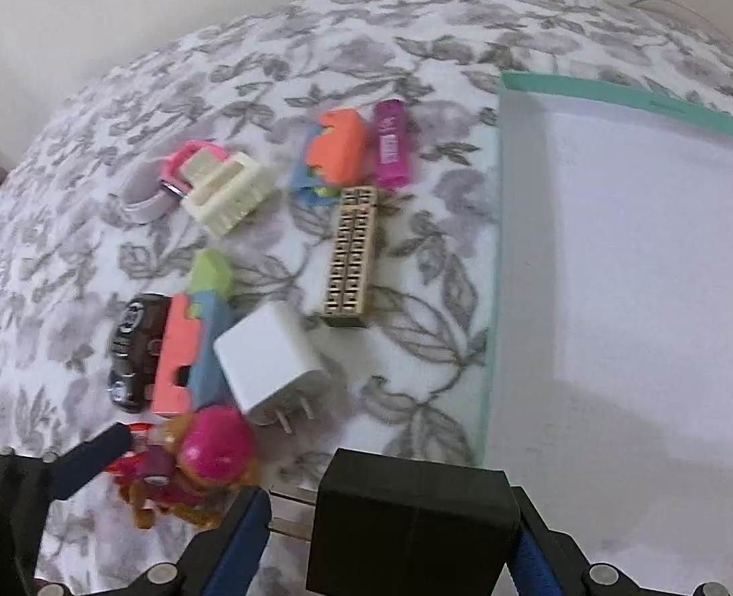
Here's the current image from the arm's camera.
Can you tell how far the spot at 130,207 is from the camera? 27.3cm
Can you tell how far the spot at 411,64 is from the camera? 30.0cm
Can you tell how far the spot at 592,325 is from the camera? 17.1cm
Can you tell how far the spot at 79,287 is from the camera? 28.8cm
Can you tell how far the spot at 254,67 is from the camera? 36.7cm
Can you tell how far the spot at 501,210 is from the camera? 20.9cm
